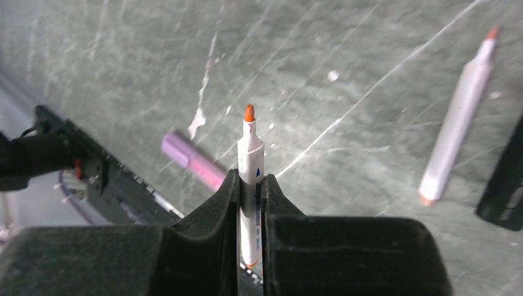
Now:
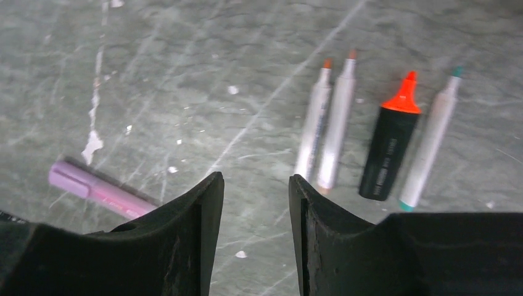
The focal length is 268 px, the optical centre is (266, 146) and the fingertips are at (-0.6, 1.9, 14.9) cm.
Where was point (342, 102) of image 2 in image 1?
[468, 95]
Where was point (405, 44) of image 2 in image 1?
out of view
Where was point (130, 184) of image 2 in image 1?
[222, 162]
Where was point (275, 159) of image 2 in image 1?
[369, 156]
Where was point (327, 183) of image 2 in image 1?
[432, 194]
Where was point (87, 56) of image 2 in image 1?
[204, 40]
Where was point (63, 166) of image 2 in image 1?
[172, 137]
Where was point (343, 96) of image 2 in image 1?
[471, 87]
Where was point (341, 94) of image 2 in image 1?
[468, 83]
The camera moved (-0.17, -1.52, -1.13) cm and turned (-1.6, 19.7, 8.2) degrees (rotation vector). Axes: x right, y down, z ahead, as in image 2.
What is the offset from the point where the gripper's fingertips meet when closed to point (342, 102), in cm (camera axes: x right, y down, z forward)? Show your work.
Match in image 1: (468, 95)
Lens distortion: small
Without the rotation = (468, 95) rotated by (1.6, -19.7, -8.2) degrees = (343, 78)
Disparity in y = 78 - 102 = -24 px
Pixels from centre = 78 - 146 = -68 px
Depth = (focal length × move down - pixels from centre × move ahead) / disparity = (268 × (-1.52) - (-68) × (-1.13)) / (-24) = (-407.36 - 76.84) / (-24) = -484.2 / (-24) = 20.2 cm
Right of the camera = (x - centre x) × depth / focal length = (342 - 266) × 20.2 / 268 = 5.7 cm
Down from the camera = (y - centre y) × depth / focal length = (102 - 146) × 20.2 / 268 = -3.3 cm
Offset = (right, down, depth) - fingertips = (5.7, -3.3, 20.2) - (-0.6, 1.9, 14.9) = (6.3, -5.2, 5.3) cm
Between the fingers? no
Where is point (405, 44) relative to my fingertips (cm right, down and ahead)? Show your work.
Match in image 1: out of view, so can't triangulate
Depth by eye ≈ 18.4 cm
Right of the camera = (x - centre x) × depth / focal length = (405 - 266) × 18.4 / 268 = 9.5 cm
Down from the camera = (y - centre y) × depth / focal length = (44 - 146) × 18.4 / 268 = -7.0 cm
Offset = (right, down, depth) - fingertips = (9.5, -7.0, 18.4) - (-0.6, 1.9, 14.9) = (10.1, -8.9, 3.5) cm
Between the fingers? no
